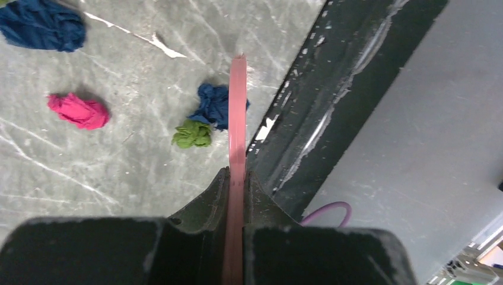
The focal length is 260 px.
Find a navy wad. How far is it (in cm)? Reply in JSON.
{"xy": [215, 104], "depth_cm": 25.8}
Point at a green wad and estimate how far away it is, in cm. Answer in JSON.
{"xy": [191, 134], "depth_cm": 25.6}
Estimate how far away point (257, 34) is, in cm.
24.8
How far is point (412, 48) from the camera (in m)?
0.278
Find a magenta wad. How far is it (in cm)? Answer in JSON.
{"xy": [79, 111], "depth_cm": 23.6}
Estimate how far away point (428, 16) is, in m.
0.263
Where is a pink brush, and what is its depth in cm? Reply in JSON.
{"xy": [238, 113], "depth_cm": 14.5}
